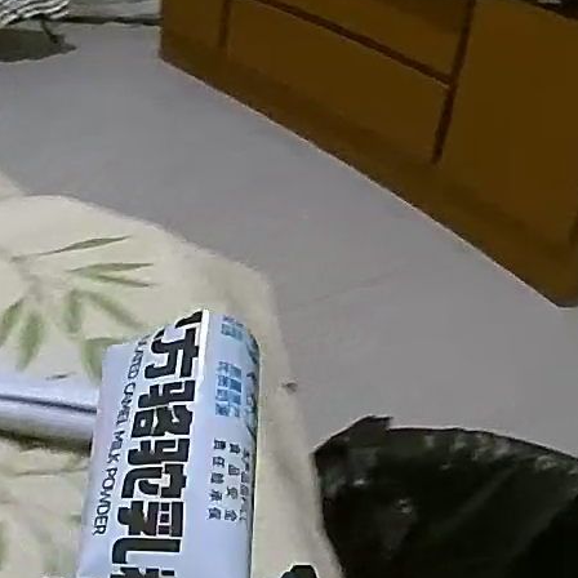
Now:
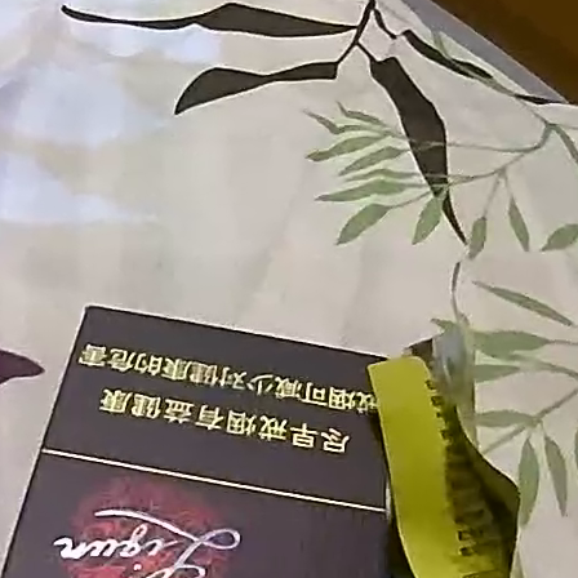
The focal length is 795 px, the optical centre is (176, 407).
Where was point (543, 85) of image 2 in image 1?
[324, 156]
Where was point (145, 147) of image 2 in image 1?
out of view
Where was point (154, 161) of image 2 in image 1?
out of view
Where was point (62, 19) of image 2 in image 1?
out of view
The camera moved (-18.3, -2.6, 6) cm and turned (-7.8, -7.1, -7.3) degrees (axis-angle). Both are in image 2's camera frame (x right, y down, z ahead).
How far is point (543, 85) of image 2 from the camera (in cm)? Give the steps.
In image 1: (324, 156)
Lens distortion: too large to triangulate
Estimated depth ≈ 148.7 cm
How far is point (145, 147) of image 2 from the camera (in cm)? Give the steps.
In image 1: out of view, so can't triangulate
Estimated depth ≈ 20.6 cm
